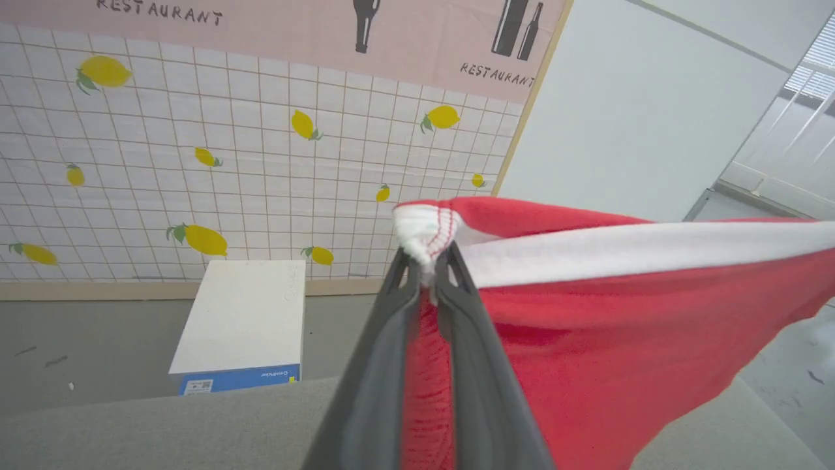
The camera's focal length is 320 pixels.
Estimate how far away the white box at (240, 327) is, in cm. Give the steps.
Real size ≈ 22.3 cm
Endpoints: (185, 328), (304, 327)
Apparent size = √((304 − 185)² + (328 − 327)²) = 119 px
Distance = focal length × real size / apparent size = 320 × 22.3 / 119 = 60.0 cm
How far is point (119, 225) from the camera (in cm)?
63.6
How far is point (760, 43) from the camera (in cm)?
94.1
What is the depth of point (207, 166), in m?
0.610
